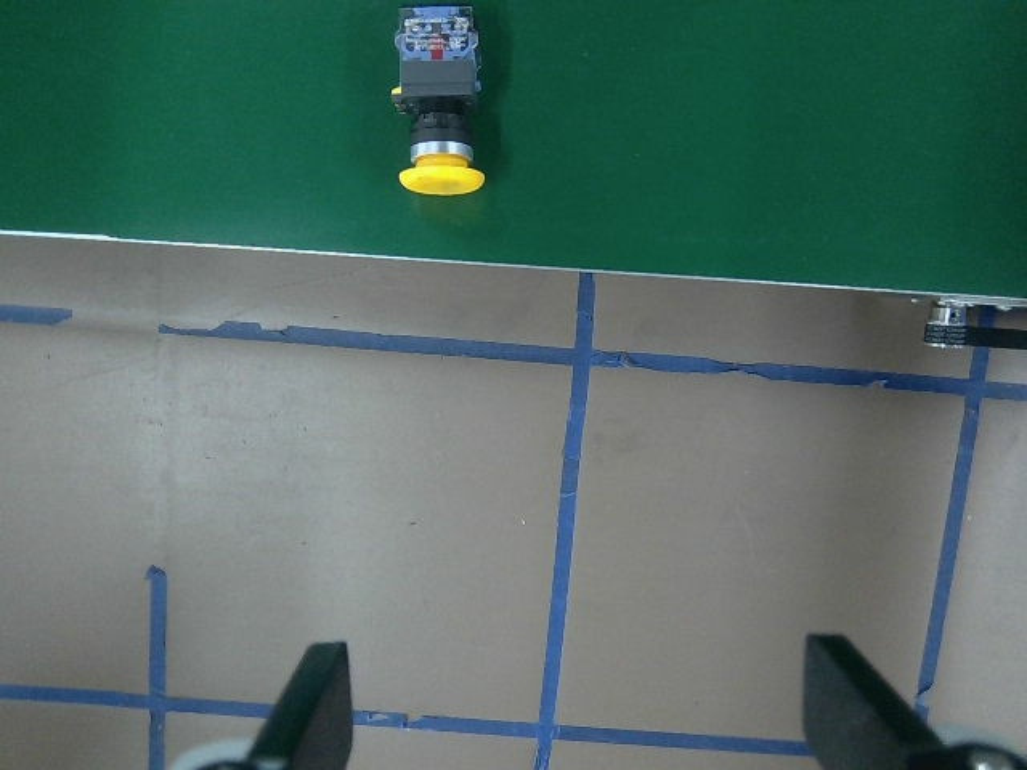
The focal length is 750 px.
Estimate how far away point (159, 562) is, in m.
0.457
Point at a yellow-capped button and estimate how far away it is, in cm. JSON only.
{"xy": [437, 175], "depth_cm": 33.6}
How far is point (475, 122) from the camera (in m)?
0.356
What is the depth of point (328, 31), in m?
0.351
